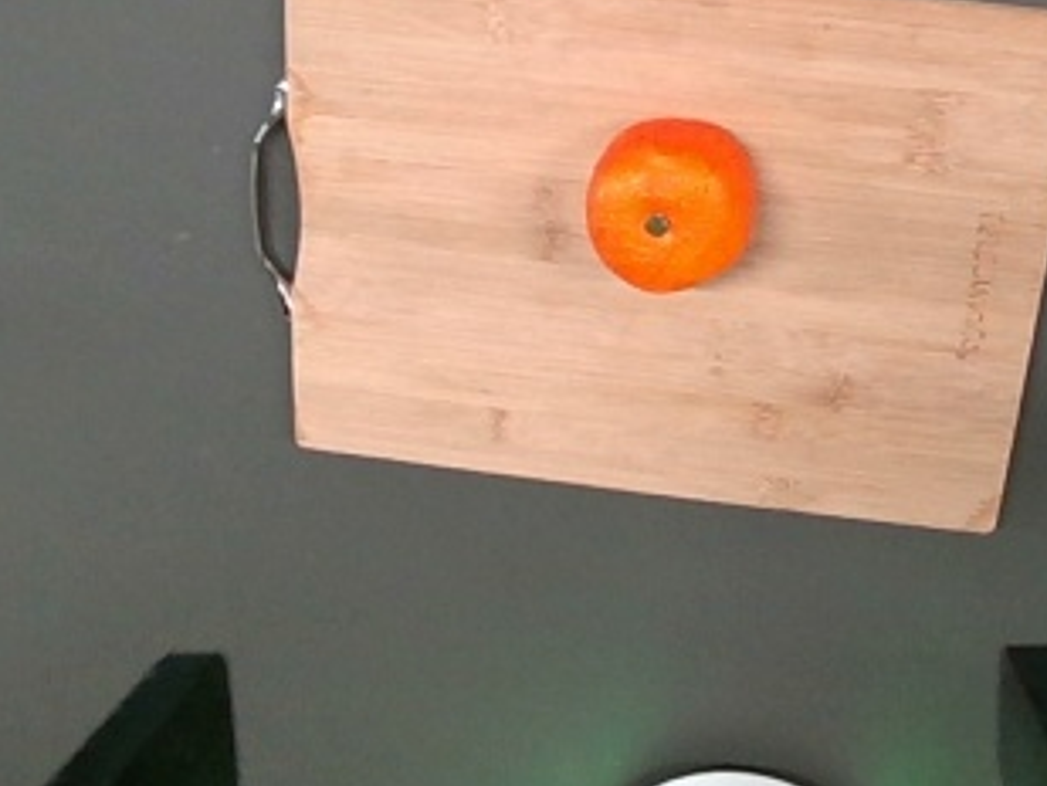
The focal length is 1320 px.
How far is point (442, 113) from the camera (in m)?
0.557
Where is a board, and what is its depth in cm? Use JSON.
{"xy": [865, 323], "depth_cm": 57.2}
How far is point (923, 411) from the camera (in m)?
0.584
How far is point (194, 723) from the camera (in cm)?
13.9
